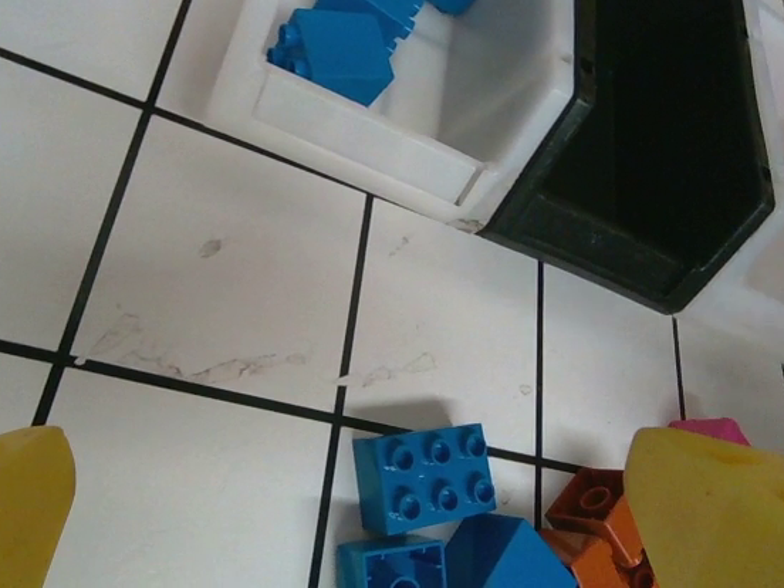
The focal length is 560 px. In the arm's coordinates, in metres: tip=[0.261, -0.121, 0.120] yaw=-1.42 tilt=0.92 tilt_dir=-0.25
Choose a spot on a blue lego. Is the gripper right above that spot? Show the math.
Blue lego: pixel (419, 477)
Where the gripper would land: (192, 458)
Error right in the image ~ 0.077 m
Error up in the image ~ -0.006 m
Image right, in the arm's axes = (cos(yaw), sin(yaw)) = (cos(-1.42), sin(-1.42)) = (0.150, -0.989)
Image up, in the arm's axes = (-sin(yaw), cos(yaw)) = (0.989, 0.150)
Move = error right * image right + error up * image up = 0.077 * (0.150, -0.989) + (-0.006) * (0.989, 0.150) = (0.006, -0.077) m
New position = tip + move = (0.261, -0.121) + (0.006, -0.077) = (0.267, -0.198) m
Distance to move = sqrt(0.006**2 + (-0.077)**2) = 0.077 m
Lined up (within 0.02 m)? 0.077 >= 0.02, so no
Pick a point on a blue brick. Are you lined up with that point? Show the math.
Blue brick: pixel (404, 560)
Where the gripper would land: (192, 458)
Error right in the image ~ 0.071 m
Error up in the image ~ -0.032 m
Image right, in the arm's axes = (cos(yaw), sin(yaw)) = (cos(-1.42), sin(-1.42)) = (0.150, -0.989)
Image up, in the arm's axes = (-sin(yaw), cos(yaw)) = (0.989, 0.150)
Move = error right * image right + error up * image up = 0.071 * (0.150, -0.989) + (-0.032) * (0.989, 0.150) = (-0.021, -0.075) m
New position = tip + move = (0.261, -0.121) + (-0.021, -0.075) = (0.240, -0.196) m
Distance to move = sqrt((-0.021)**2 + (-0.075)**2) = 0.078 m
Lined up (within 0.02 m)? 0.078 >= 0.02, so no
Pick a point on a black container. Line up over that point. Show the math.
Black container: pixel (644, 189)
Where the gripper would land: (192, 458)
Error right in the image ~ 0.231 m
Error up in the image ~ 0.141 m
Image right, in the arm's axes = (cos(yaw), sin(yaw)) = (cos(-1.42), sin(-1.42)) = (0.150, -0.989)
Image up, in the arm's axes = (-sin(yaw), cos(yaw)) = (0.989, 0.150)
Move = error right * image right + error up * image up = 0.231 * (0.150, -0.989) + 0.141 * (0.989, 0.150) = (0.174, -0.207) m
New position = tip + move = (0.261, -0.121) + (0.174, -0.207) = (0.435, -0.328) m
Distance to move = sqrt(0.174**2 + (-0.207)**2) = 0.270 m
Already lined up (within 0.02 m)? 0.270 >= 0.02, so no
